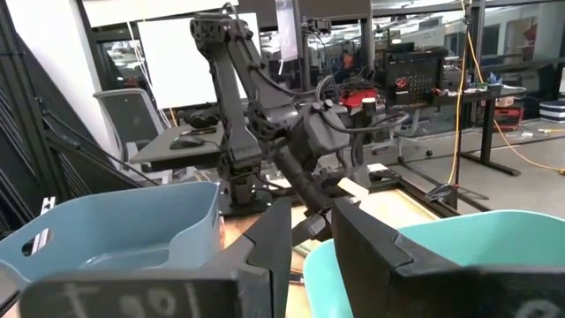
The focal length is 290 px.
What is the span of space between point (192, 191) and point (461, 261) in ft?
1.403

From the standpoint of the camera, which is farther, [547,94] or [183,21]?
[547,94]

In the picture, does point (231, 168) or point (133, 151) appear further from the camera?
point (133, 151)

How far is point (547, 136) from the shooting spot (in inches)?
134.65

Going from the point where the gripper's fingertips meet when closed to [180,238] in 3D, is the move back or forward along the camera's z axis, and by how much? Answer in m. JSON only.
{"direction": "forward", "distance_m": 0.246}

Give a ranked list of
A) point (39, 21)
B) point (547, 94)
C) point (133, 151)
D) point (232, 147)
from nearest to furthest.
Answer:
point (232, 147) → point (133, 151) → point (39, 21) → point (547, 94)

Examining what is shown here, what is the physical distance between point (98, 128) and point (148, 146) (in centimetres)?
239.8

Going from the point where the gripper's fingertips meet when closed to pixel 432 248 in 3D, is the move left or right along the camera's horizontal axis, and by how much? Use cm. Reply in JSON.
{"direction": "right", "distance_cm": 15.0}

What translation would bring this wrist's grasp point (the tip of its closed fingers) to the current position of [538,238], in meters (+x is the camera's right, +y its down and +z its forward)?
(0.256, 0.066, 0.192)

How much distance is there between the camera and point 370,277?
0.069m

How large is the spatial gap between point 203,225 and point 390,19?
3774 millimetres

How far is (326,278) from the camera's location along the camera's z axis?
0.300m

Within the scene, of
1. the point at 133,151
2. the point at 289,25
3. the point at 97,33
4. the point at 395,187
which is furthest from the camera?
the point at 97,33

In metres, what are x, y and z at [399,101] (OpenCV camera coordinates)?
(0.834, -0.430, 2.139)

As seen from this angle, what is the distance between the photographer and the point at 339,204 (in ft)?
0.323

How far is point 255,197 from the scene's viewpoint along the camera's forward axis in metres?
0.655

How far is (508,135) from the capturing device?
3.527 metres

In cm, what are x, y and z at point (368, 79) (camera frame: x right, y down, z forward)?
(76.6, -75.7, 272.2)

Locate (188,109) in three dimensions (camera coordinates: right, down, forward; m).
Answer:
(-1.057, -0.524, 3.030)

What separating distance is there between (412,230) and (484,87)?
2723mm

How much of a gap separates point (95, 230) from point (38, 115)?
23.4cm

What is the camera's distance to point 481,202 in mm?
2232

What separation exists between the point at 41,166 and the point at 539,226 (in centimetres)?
77.5

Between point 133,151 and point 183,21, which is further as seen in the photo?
point 183,21

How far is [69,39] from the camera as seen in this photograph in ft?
9.176

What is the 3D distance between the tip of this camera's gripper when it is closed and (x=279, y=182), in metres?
0.671

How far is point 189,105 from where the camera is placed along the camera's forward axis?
300.7cm
